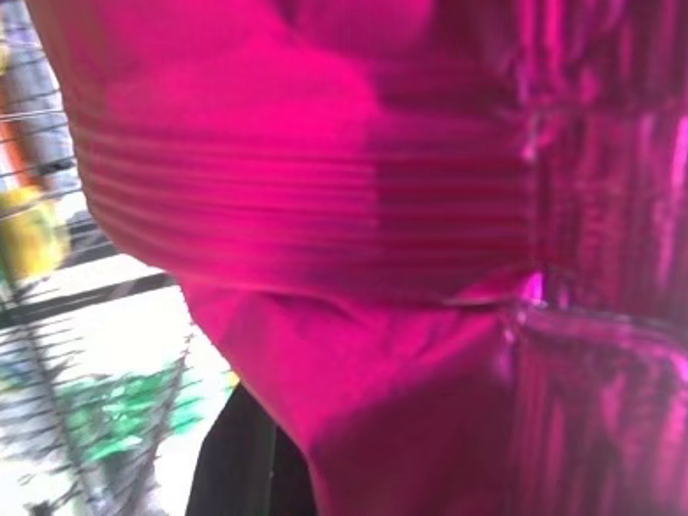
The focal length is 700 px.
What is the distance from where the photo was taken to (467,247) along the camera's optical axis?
63mm

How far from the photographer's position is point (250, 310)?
68 millimetres

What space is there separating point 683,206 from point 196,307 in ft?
0.153

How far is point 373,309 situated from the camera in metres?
0.066

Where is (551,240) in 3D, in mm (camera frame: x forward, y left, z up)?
(63, -18, 2)

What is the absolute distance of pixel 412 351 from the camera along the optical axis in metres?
0.065

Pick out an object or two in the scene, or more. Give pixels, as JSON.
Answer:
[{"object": "bag", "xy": [472, 184]}]

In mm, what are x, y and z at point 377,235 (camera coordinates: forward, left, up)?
(63, -3, 2)

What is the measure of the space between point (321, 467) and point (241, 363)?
0.013 m

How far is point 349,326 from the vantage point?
6.6 cm

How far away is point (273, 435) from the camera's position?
69 mm

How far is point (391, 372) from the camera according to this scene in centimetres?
6.5

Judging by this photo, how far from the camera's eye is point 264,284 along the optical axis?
0.067 metres
